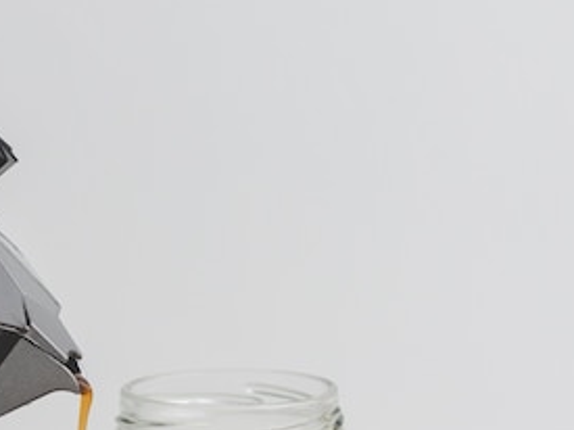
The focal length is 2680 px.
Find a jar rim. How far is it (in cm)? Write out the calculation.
Pixel: (230, 410)
Opposite edges: (120, 410), (339, 410)
Apparent size = 339 - 120 = 219 px
Physical size ≈ 6.2 cm
Distance = focal length * physical size / apparent size = 2680 * 6.2 / 219 = 75.9 cm
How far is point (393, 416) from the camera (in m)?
0.971
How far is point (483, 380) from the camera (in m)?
0.969
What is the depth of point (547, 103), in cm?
94.7
